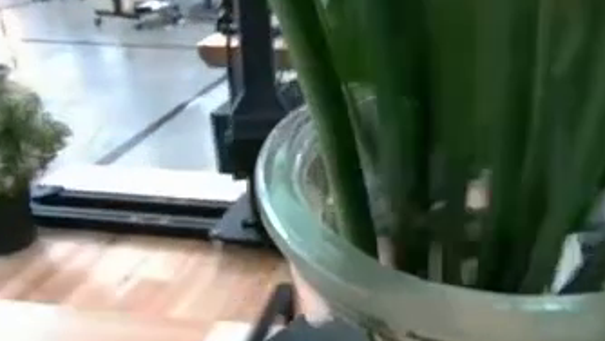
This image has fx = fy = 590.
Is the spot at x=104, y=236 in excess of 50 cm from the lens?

Yes

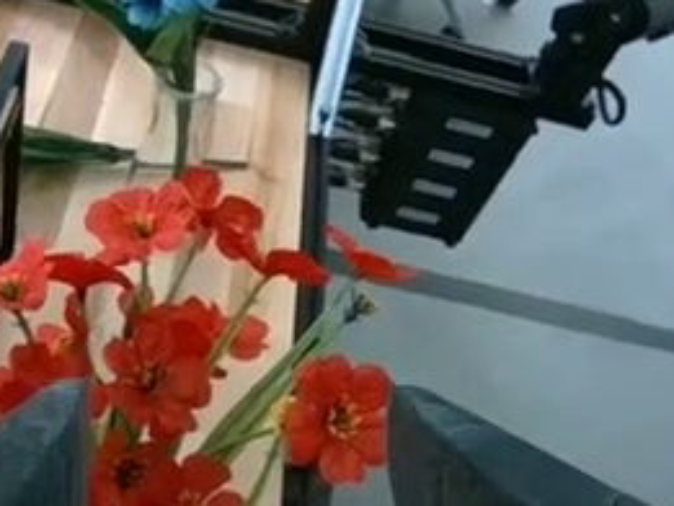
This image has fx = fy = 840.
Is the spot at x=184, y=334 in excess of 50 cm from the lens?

No

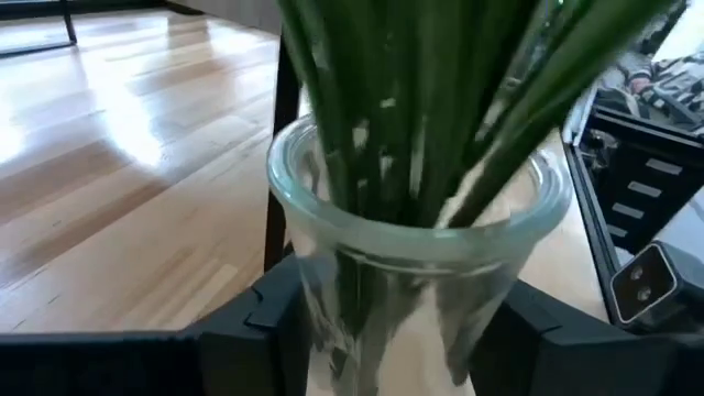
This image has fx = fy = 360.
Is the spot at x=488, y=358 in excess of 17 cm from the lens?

No

